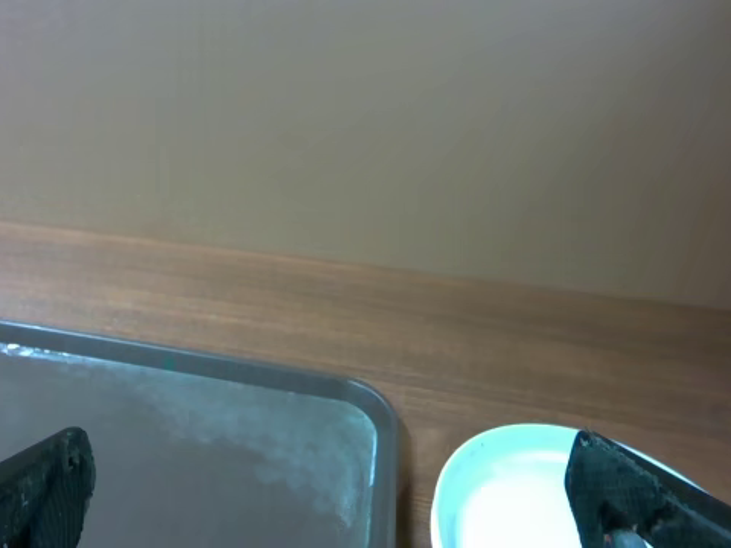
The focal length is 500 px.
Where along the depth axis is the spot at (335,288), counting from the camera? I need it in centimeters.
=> around 56.7cm
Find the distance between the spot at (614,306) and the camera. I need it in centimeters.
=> around 61.7cm
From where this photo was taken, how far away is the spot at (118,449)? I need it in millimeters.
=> around 313mm
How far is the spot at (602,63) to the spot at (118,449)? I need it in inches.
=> around 22.3in
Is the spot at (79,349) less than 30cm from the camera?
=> no
